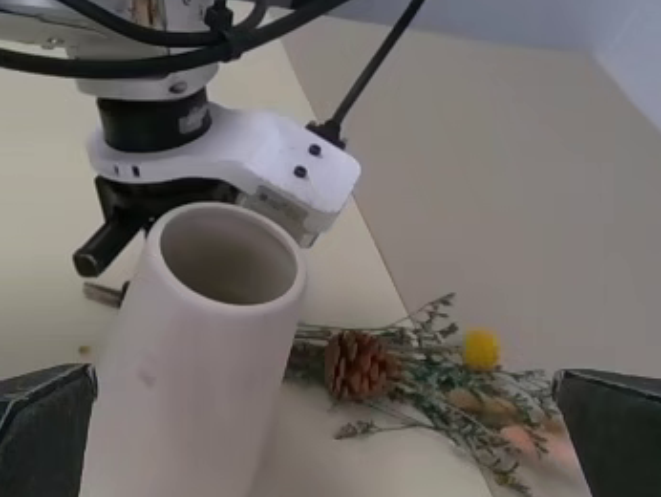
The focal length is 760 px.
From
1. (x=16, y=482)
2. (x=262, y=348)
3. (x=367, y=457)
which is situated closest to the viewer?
(x=16, y=482)

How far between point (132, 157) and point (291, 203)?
6.8cm

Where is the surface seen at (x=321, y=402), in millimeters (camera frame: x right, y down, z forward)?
(-5, 86, 414)

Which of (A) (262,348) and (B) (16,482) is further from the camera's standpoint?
(A) (262,348)

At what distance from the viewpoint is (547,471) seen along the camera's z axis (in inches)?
16.59

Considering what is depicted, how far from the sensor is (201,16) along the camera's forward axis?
0.293 meters

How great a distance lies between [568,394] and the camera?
10.1 cm

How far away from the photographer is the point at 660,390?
0.084 meters

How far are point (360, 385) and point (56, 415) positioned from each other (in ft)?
1.093

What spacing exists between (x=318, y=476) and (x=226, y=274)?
0.475 feet

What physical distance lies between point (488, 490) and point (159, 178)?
254 millimetres

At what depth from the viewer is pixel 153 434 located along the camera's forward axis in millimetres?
283

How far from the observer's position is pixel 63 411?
8.6 centimetres

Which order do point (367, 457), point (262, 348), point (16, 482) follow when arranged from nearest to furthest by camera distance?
point (16, 482) < point (262, 348) < point (367, 457)

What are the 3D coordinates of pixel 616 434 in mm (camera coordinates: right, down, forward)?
(34, 22, 90)

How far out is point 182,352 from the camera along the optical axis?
0.853 ft

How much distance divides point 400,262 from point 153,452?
0.272 meters

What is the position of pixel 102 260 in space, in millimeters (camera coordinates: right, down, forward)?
(-99, 5, 322)

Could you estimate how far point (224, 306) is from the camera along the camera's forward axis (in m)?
0.252

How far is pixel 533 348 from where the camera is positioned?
0.496 meters

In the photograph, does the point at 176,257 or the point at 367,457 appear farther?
the point at 367,457
